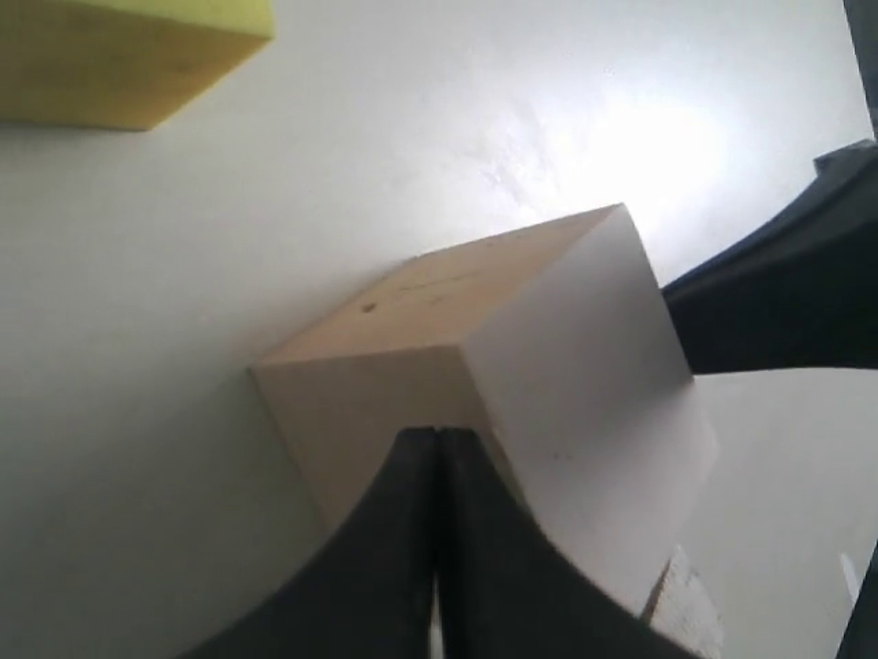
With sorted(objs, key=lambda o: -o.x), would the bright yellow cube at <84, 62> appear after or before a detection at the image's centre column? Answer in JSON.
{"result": "after"}
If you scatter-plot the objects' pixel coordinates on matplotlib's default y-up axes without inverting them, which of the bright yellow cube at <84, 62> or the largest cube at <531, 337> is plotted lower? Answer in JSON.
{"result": "the bright yellow cube"}
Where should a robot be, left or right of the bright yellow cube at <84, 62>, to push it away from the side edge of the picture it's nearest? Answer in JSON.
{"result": "left"}
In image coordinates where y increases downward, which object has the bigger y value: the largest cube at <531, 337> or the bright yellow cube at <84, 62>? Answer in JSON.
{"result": "the largest cube"}
